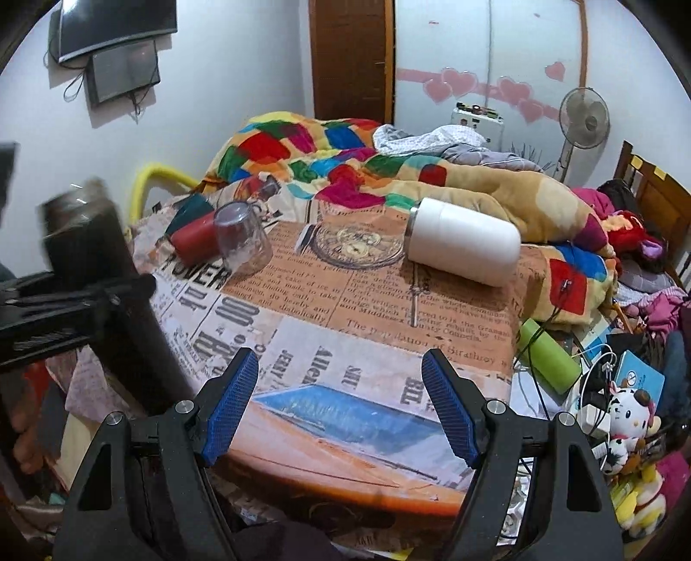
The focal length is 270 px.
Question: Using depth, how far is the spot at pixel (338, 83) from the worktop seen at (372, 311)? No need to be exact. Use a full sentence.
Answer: Measured in 3D, the distance from the spot at pixel (338, 83) to the worktop seen at (372, 311) is 113 in.

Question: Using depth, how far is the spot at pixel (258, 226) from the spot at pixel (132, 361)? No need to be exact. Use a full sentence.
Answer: Measured in 3D, the distance from the spot at pixel (258, 226) to the spot at pixel (132, 361) is 9 in.

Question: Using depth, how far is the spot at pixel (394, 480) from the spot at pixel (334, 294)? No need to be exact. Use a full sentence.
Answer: Measured in 3D, the distance from the spot at pixel (394, 480) to the spot at pixel (334, 294) is 9 in.

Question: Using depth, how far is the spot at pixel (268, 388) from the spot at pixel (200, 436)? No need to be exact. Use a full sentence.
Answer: Measured in 3D, the distance from the spot at pixel (268, 388) to the spot at pixel (200, 436) is 8 in.

